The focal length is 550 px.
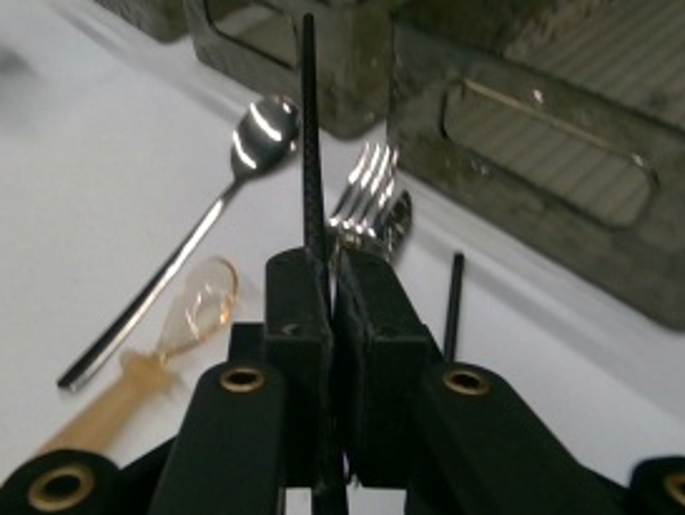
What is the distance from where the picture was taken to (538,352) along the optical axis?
0.214m

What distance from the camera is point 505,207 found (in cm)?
24.0

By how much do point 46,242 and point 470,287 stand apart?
20.3cm

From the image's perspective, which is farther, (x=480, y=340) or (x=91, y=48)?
(x=91, y=48)

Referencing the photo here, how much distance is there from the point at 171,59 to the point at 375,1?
0.594 feet

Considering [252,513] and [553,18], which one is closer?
[252,513]

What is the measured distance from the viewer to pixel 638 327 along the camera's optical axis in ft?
0.722

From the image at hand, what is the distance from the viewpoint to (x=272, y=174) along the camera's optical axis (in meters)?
0.282

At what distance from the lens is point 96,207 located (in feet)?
0.893

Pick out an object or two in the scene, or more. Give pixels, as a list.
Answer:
- black chopstick (309, 126)

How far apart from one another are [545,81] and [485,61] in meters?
0.023

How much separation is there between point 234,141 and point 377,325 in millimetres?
227

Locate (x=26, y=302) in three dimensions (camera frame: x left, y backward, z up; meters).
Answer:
(0.145, -0.233, -0.021)

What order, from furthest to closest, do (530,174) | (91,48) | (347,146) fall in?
(91,48) > (347,146) > (530,174)

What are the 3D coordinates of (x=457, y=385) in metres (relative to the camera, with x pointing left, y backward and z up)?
(-0.014, -0.073, -0.016)

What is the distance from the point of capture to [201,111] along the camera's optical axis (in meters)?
0.322

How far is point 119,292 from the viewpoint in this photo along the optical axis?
235 millimetres

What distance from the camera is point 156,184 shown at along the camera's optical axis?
28.2 cm
